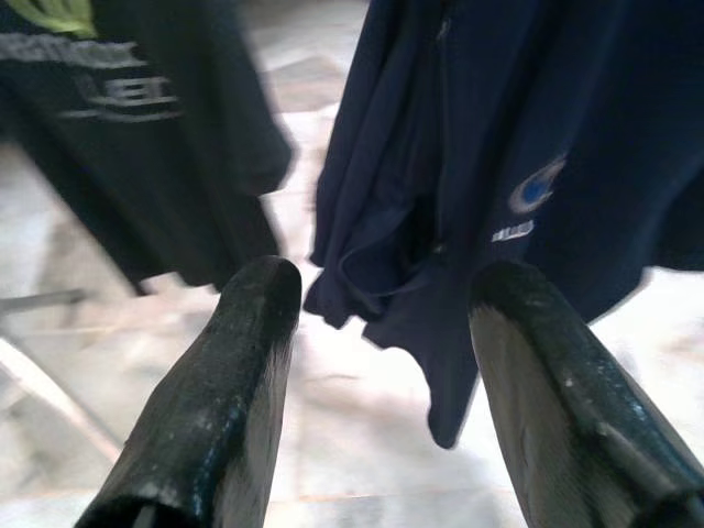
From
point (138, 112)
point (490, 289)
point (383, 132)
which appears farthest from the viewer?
point (138, 112)

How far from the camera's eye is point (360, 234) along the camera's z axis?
245mm

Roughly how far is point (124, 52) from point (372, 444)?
26.01 inches

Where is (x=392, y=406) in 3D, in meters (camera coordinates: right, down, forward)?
(0.072, 0.247, 0.780)

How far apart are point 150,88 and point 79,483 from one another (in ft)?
2.30

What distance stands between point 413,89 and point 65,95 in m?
0.41

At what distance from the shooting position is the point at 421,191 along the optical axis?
0.745 feet

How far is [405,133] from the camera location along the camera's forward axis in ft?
0.66

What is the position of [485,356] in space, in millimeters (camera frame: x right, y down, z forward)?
(27, 18, 89)

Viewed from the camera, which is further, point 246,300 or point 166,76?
point 166,76

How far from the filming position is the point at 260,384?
0.203 feet

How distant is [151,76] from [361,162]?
0.28 meters

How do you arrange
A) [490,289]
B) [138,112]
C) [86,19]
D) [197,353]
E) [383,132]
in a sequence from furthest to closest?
[138,112], [86,19], [383,132], [490,289], [197,353]

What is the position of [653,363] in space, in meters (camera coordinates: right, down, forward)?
(0.549, 0.174, 0.791)

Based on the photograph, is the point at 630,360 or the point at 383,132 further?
the point at 630,360

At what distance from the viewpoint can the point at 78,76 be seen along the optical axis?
41.1 centimetres

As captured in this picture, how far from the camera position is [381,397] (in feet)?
2.59

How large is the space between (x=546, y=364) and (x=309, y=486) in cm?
75.6

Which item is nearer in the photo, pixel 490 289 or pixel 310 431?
pixel 490 289

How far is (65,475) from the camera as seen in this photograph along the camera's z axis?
760 millimetres

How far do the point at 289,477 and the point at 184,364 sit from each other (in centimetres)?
75.3

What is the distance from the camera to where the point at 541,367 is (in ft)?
0.21

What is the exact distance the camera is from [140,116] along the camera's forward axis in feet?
1.44
